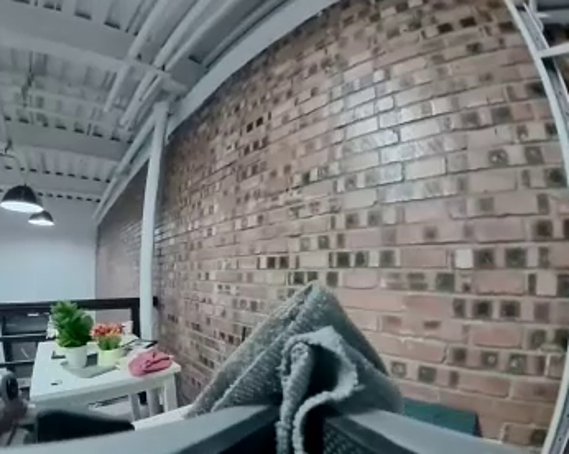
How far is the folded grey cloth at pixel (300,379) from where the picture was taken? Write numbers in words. Three inches.
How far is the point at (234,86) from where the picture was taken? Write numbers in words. Fifty-six inches.
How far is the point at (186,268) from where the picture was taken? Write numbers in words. Fifty-nine inches.
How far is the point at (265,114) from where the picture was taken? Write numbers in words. Forty-six inches.
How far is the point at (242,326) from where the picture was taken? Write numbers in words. Forty-one inches.
